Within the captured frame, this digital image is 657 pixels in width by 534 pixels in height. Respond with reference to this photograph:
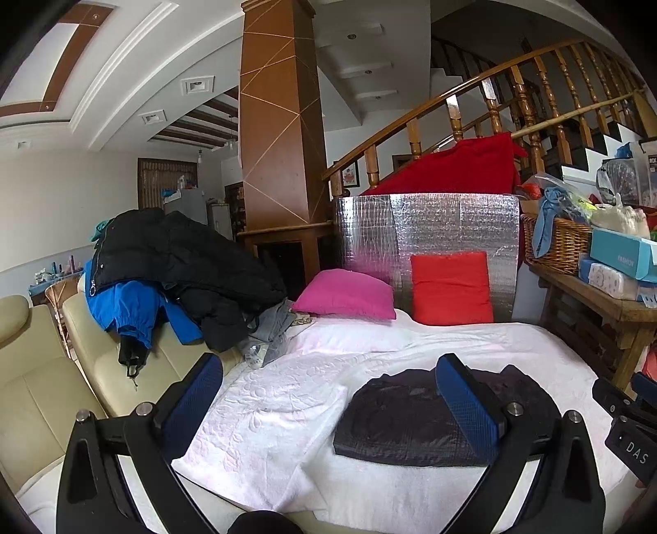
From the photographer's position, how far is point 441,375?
10.5cm

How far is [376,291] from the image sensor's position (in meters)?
0.983

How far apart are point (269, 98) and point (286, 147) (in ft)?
1.075

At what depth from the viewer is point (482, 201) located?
1.023 meters

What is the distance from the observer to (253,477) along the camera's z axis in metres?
0.385

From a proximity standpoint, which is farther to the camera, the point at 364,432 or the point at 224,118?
the point at 224,118

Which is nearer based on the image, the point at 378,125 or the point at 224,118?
the point at 224,118

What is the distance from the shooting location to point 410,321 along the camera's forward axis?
976 millimetres

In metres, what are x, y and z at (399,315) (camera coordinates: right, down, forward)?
(0.292, 0.134, 0.984)

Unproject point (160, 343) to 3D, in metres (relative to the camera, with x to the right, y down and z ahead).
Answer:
(-0.500, 0.182, 0.620)

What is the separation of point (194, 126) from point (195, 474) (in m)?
4.376

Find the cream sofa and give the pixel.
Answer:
(40,391)

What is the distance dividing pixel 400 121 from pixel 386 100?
121.85 inches

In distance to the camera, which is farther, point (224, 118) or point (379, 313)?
point (224, 118)

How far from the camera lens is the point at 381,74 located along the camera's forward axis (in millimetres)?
2488

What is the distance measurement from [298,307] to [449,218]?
0.843 meters

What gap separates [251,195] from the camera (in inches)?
48.26

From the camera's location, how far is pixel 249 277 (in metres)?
0.883

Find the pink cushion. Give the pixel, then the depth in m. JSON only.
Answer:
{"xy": [345, 293], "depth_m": 0.953}
